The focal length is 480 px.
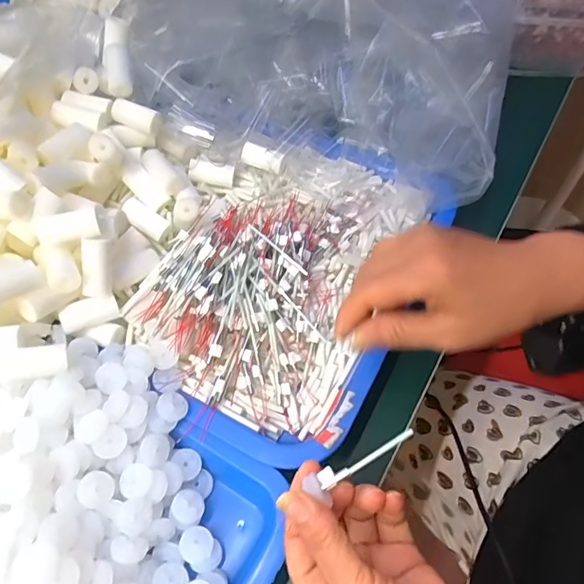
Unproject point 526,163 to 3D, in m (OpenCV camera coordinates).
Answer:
(0.327, -0.180, 0.665)

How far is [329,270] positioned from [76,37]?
29.6 cm

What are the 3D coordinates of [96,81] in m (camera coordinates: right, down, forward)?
(-0.170, -0.183, 0.414)

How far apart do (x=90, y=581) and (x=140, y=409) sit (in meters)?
0.10

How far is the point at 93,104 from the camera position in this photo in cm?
41.0

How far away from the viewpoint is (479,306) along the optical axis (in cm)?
27.3

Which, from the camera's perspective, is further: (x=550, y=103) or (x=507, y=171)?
(x=507, y=171)

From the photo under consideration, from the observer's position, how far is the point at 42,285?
316mm

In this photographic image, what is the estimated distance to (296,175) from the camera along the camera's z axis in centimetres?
44.5

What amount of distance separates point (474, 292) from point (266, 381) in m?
0.17

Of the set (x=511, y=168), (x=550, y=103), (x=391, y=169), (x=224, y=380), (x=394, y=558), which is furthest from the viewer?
(x=511, y=168)

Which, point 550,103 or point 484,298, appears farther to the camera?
point 550,103

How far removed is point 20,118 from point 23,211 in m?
0.09

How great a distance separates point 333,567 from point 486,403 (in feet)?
1.15

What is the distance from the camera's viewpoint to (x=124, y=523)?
0.29m

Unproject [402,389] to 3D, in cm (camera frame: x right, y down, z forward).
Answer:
(9.1, 8.0, 39.0)

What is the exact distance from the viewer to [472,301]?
0.27 metres

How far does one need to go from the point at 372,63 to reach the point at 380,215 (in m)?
0.17

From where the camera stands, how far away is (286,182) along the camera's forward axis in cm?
44.4

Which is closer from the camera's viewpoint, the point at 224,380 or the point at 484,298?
the point at 484,298

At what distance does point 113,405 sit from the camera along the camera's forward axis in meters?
0.31

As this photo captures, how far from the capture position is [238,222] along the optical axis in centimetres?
41.8

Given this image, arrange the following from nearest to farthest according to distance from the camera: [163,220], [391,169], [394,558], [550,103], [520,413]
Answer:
[394,558] → [163,220] → [391,169] → [520,413] → [550,103]
